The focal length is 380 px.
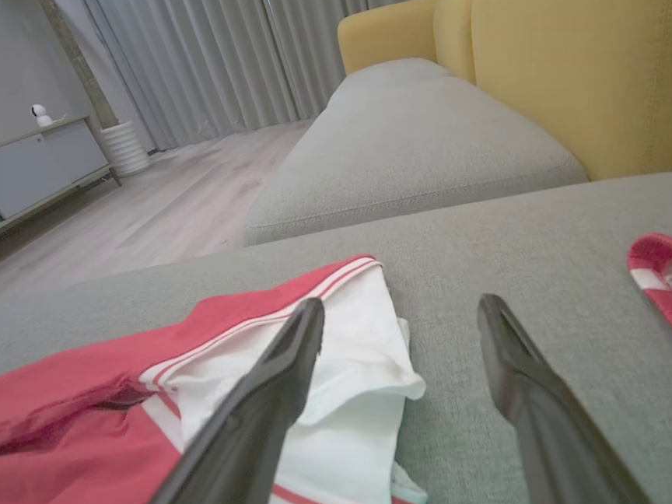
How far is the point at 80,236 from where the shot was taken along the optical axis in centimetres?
208.8

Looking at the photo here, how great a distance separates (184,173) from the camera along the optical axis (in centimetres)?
278.8

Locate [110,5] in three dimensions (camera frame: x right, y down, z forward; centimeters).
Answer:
(-177.1, -195.2, 338.3)

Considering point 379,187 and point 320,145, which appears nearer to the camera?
point 379,187

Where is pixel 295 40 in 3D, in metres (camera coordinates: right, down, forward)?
(-0.321, -1.736, 3.342)

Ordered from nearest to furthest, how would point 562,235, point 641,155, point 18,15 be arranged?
point 562,235 < point 641,155 < point 18,15

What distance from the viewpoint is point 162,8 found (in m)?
3.346

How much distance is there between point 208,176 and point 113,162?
97.6cm

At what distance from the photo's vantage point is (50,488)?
19.5cm

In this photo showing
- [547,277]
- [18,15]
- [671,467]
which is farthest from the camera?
[18,15]

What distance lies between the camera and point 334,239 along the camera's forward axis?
39.3 cm

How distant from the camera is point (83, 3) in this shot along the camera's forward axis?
3.385 m

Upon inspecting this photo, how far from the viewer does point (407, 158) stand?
624 mm

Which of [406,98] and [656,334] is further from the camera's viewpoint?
[406,98]

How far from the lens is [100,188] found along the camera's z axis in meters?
3.041

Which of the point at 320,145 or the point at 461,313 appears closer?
the point at 461,313

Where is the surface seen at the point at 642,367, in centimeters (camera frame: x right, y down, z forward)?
(15.0, 5.7, 16.4)

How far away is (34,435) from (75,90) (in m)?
3.582

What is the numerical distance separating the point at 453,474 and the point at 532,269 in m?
0.157

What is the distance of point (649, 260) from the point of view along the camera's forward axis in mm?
208

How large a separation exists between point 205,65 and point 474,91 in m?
3.123

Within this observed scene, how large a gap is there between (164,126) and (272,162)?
189.1 centimetres

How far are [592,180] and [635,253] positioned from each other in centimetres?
41.6
